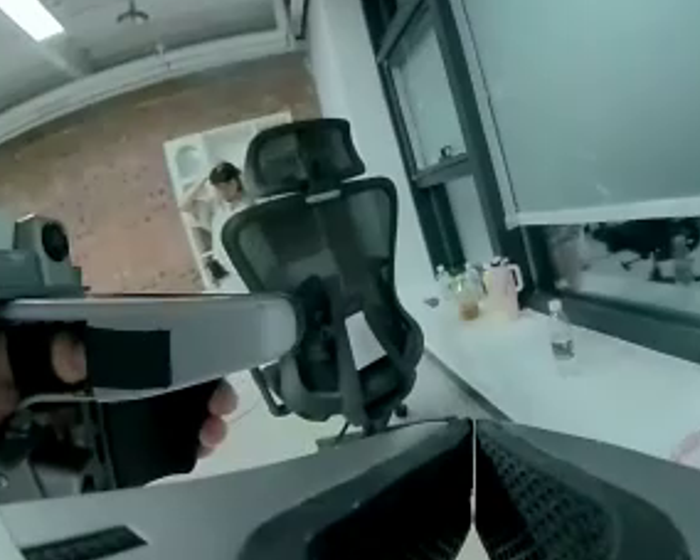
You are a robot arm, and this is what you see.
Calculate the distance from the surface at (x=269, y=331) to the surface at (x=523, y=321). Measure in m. 1.41
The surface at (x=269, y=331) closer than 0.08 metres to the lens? no
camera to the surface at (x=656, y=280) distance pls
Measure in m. 0.86
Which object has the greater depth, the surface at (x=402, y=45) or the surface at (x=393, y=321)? surface at (x=402, y=45)
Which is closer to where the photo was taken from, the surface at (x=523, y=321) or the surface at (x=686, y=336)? surface at (x=686, y=336)
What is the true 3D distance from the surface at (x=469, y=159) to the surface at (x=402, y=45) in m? 0.97
